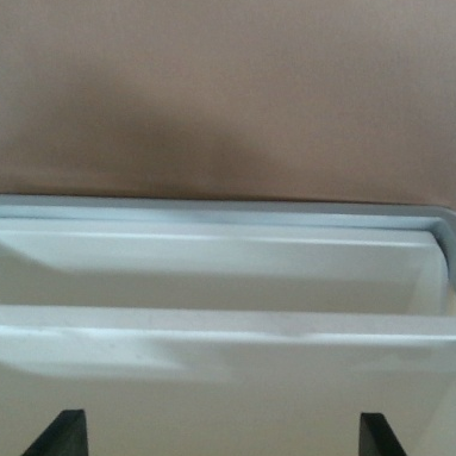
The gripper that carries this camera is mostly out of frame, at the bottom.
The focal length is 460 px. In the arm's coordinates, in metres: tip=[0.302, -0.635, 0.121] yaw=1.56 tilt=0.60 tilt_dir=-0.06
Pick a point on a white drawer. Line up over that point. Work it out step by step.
White drawer: at (189, 378)
Where the gripper would land: (223, 437)
Error right in the picture ≈ -0.019 m
Error up in the picture ≈ -0.016 m (measured in the arm's xy plane; from this camera angle, the point appears above the landing spot)
Picture right, in the arm's axes = (cos(yaw), sin(yaw)) = (cos(1.56), sin(1.56)) = (0.011, 1.000)
Picture up, in the arm's axes = (-sin(yaw), cos(yaw)) = (-1.000, 0.011)
Move = error right × picture right + error up × picture up = -0.019 × (0.011, 1.000) + (-0.016) × (-1.000, 0.011) = (0.016, -0.019) m
Target = tip + move = (0.302, -0.635) + (0.016, -0.019) = (0.318, -0.654) m
Length of the move = √(0.016² + (-0.019)²) = 0.025 m
Lined up before moving (within 0.02 m)? 0.025 ≥ 0.02, so no
